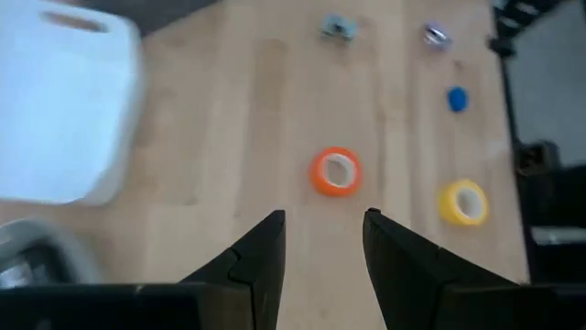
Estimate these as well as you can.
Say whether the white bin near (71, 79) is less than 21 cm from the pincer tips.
no

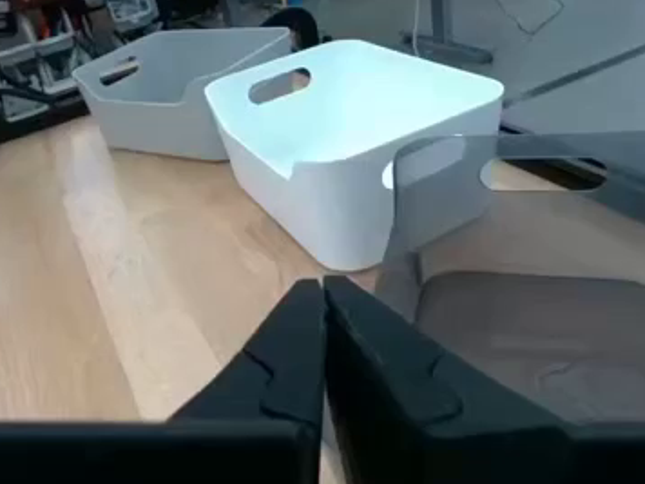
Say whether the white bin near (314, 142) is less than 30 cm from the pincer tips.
no

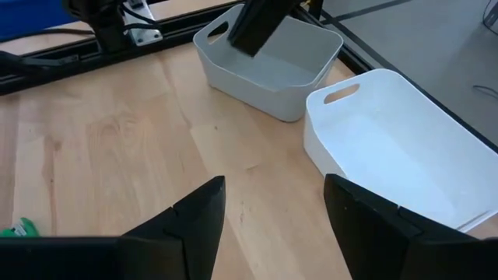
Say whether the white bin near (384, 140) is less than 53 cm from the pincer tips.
yes

